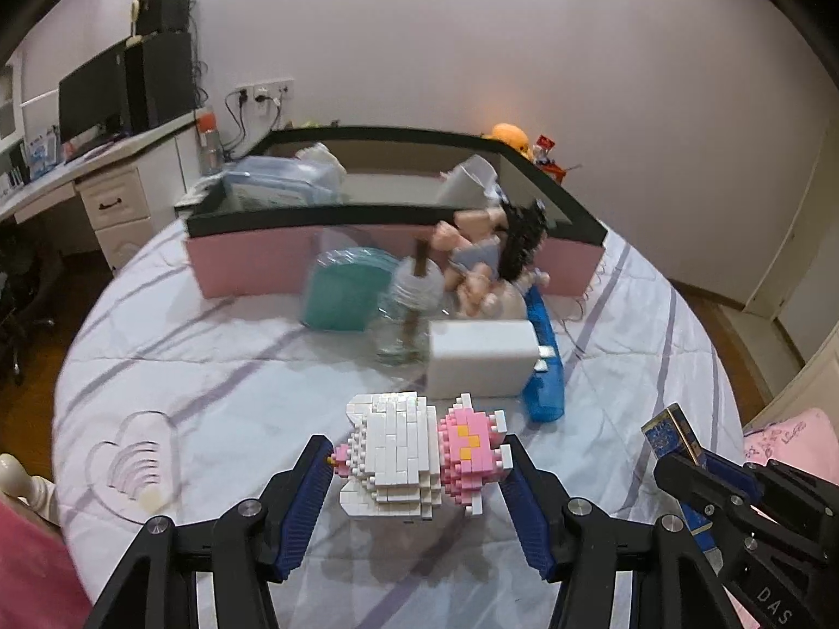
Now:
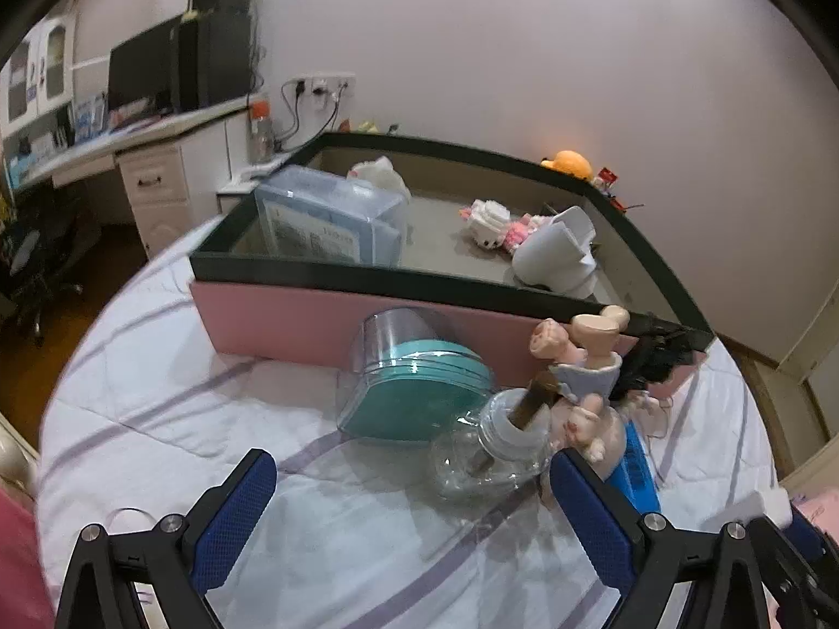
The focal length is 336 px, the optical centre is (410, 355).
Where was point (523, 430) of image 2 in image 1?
[421, 278]
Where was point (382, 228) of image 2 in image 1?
[322, 191]
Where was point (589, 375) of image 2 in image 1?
[473, 249]
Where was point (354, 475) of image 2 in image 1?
[314, 354]
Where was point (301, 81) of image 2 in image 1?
[243, 91]
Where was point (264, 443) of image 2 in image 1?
[244, 345]
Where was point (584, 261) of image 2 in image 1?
[487, 194]
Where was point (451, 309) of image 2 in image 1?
[370, 226]
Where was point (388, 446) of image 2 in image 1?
[338, 333]
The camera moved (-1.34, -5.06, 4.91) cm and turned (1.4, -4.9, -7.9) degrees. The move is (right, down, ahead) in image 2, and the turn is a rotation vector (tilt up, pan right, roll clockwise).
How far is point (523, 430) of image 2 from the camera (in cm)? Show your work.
Match in image 1: (421, 278)
Lens distortion: small
With the camera's turn undone = (421, 278) rotated by (-1.4, 4.9, 7.9) degrees = (460, 290)
Disparity in y = 290 - 430 = -140 px
Pixels from centre = 290 - 355 = -65 px
Depth = (focal length × move down - pixels from centre × move ahead) / disparity = (336 × (-5.06) - (-65) × 4.91) / (-140) = (-1700.16 - (-319.15)) / (-140) = -1381.01 / (-140) = 9.9 cm
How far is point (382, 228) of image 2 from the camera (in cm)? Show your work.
Match in image 1: (322, 191)
Lens distortion: too large to triangulate
Depth by eye ≈ 15.3 cm
